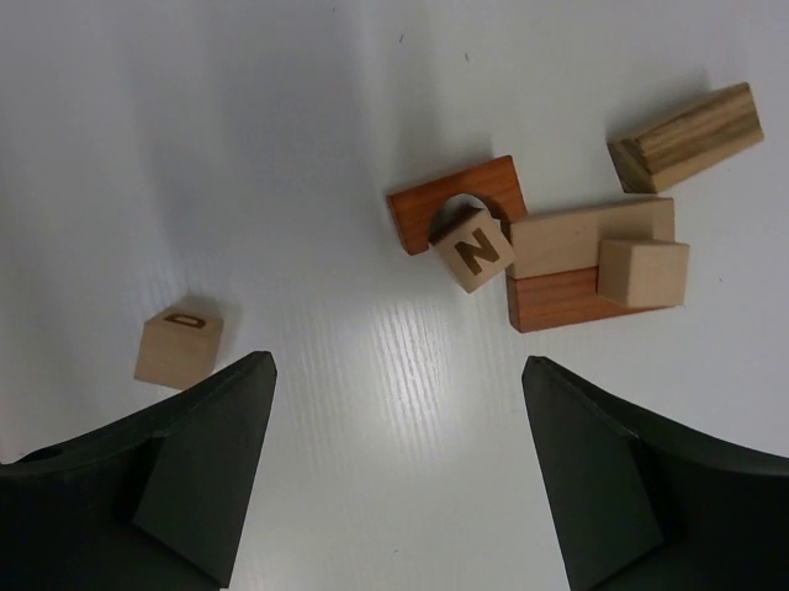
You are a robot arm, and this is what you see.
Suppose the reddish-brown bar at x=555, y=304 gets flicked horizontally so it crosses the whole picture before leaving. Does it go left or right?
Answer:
left
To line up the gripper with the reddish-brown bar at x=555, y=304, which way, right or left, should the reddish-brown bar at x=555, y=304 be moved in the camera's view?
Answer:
left
